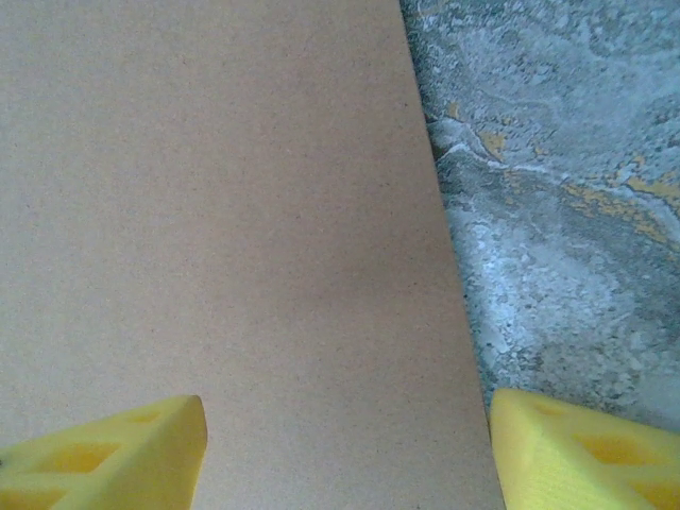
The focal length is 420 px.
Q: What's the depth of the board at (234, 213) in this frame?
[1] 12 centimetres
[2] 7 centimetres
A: 1
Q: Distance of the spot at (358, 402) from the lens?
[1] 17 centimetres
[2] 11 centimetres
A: 2
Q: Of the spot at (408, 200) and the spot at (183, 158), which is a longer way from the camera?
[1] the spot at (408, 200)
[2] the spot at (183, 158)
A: 2
